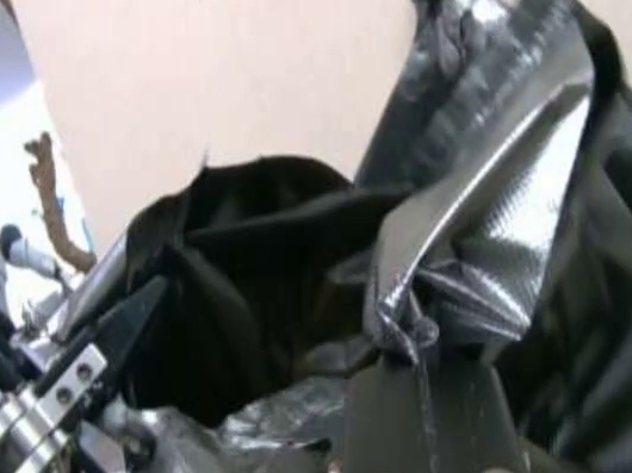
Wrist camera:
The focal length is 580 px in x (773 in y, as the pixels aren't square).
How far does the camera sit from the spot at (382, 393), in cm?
12.4 centimetres.
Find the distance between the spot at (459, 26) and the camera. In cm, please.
43.2 centimetres.
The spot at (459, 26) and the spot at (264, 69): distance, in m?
0.230 metres.
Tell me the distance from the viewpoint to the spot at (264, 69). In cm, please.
60.0 centimetres.
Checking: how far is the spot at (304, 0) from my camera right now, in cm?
55.7 centimetres.
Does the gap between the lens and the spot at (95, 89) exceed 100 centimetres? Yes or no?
No.
